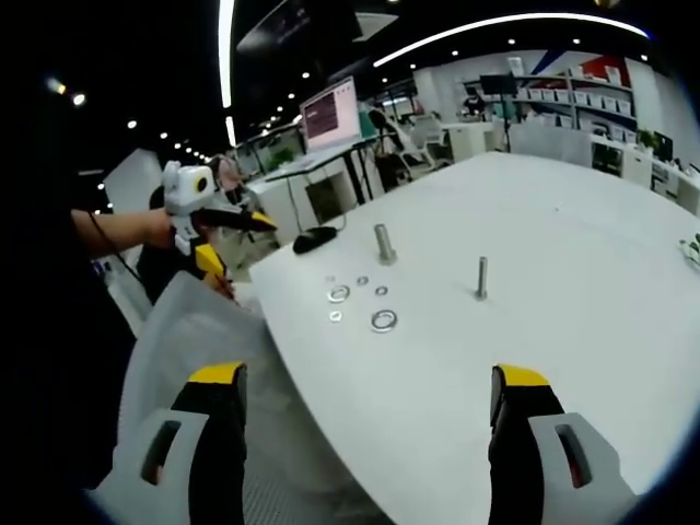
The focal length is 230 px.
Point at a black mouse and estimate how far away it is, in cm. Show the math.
Location: (314, 237)
Endpoints: (293, 248), (334, 227)
Apparent size = sqrt((334 - 293)^2 + (248 - 227)^2) = 46 px
True size ≈ 10.8 cm
Distance from the camera = focal length * true size / apparent size = 230 * 10.8 / 46 = 54.0 cm
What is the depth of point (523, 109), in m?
2.298
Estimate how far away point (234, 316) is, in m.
0.316
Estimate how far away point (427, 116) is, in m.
2.690
